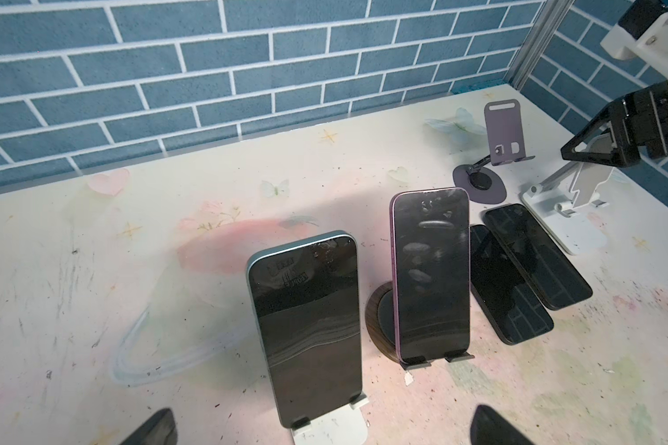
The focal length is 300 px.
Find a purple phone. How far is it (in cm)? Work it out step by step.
Pixel: (431, 265)
Opposite edges: (429, 190), (433, 359)
Apparent span = sqrt((433 - 429)^2 + (359 - 190)^2) = 169 px
Physical span: about 14.3 cm
Depth = focal length * physical span / apparent span = 300 * 14.3 / 169 = 25.4 cm
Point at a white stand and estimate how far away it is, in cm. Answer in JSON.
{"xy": [333, 434], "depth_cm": 26.4}
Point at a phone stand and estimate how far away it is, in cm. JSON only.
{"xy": [555, 203], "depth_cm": 45.7}
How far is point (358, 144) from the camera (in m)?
0.491
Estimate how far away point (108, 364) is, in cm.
28.7
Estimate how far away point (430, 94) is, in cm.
61.3
